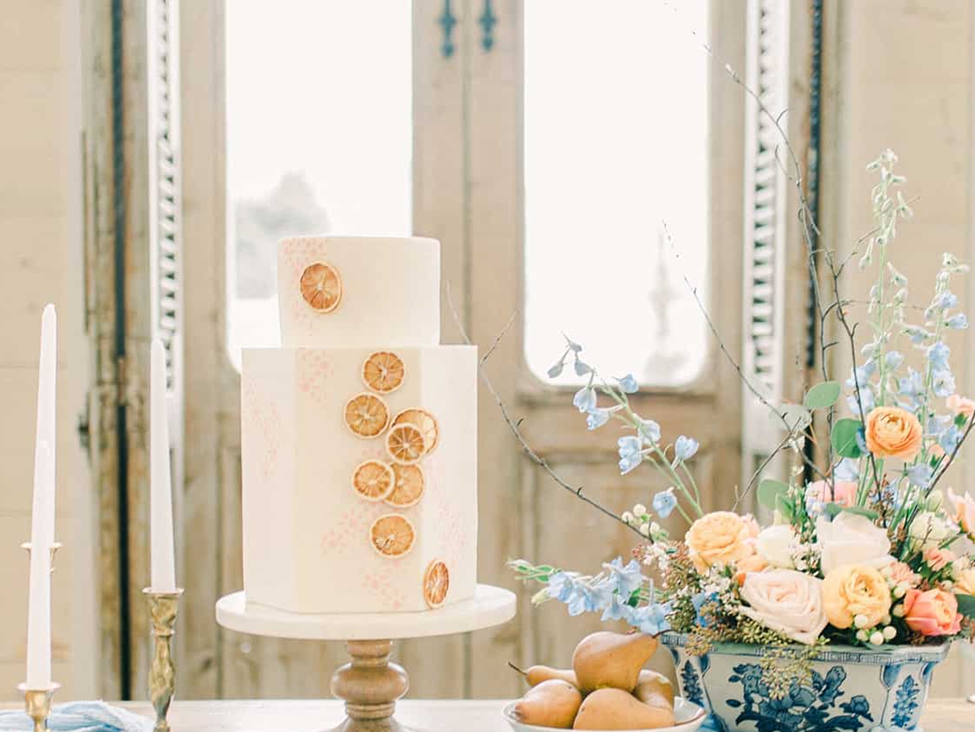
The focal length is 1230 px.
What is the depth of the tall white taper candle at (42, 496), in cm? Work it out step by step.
Edge pixels: (45, 308), (38, 689)
Actual size ≈ 33.1 cm
Size in the image = √((45 − 38)² + (689 − 308)²) = 381 px
Distance from the camera = focal length × actual size ÷ size in the image = 1230 × 33.1 ÷ 381 = 106.9 cm
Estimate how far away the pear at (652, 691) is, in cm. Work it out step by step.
Edge pixels: (635, 686), (674, 700)
Actual size ≈ 4.1 cm
Size in the image = √((674 − 635)² + (700 − 686)²) = 41 px
Distance from the camera = focal length × actual size ÷ size in the image = 1230 × 4.1 ÷ 41 = 123.0 cm
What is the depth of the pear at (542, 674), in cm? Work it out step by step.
Edge pixels: (508, 666), (574, 673)
Actual size ≈ 6.9 cm
Size in the image = √((574 − 508)² + (673 − 666)²) = 66 px
Distance from the camera = focal length × actual size ÷ size in the image = 1230 × 6.9 ÷ 66 = 128.6 cm
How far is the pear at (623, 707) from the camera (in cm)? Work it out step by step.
Edge pixels: (576, 713), (674, 713)
Actual size ≈ 9.4 cm
Size in the image = 674 − 576 = 98 px
Distance from the camera = focal length × actual size ÷ size in the image = 1230 × 9.4 ÷ 98 = 118.0 cm
